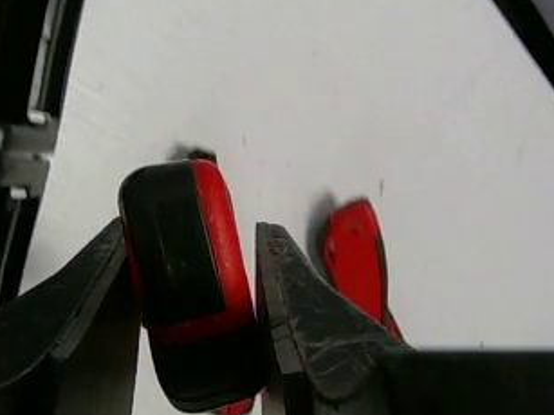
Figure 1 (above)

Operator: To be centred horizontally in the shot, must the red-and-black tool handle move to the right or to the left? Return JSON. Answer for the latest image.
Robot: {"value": "right"}
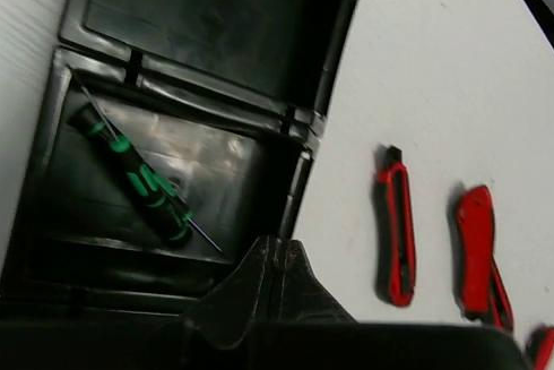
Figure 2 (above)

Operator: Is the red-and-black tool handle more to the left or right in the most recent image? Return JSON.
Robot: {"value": "right"}
